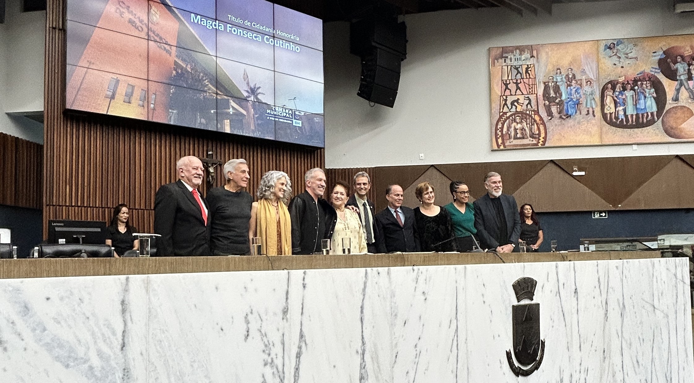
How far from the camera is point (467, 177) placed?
10102mm

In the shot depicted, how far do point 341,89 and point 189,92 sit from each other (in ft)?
11.8

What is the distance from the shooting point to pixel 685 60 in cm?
958

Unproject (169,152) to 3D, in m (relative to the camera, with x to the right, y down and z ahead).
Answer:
(-2.06, -0.46, 8.09)

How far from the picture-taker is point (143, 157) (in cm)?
779

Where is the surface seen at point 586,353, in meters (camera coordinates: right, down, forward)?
(1.30, 0.88, 3.77)

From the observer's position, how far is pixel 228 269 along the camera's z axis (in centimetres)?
226

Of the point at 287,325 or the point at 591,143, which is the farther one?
the point at 591,143

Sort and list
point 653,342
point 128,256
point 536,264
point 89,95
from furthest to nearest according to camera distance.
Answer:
point 89,95 → point 653,342 → point 536,264 → point 128,256

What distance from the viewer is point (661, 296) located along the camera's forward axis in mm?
4375

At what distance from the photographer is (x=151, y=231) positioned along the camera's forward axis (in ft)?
25.7

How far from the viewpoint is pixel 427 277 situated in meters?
2.89

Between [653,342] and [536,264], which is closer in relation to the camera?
[536,264]

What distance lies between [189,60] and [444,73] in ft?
13.8

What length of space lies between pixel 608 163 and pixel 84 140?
6.87 metres

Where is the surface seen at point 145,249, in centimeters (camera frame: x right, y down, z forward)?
(-69, 20, 239)

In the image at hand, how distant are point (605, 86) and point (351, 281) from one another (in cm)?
826

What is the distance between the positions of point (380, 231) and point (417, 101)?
19.1ft

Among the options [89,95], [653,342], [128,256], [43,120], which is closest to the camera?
[128,256]

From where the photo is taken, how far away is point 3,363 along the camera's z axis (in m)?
1.69

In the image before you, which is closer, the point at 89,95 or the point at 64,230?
the point at 64,230

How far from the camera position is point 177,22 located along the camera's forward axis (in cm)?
768

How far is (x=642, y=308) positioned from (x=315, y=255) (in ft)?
8.34
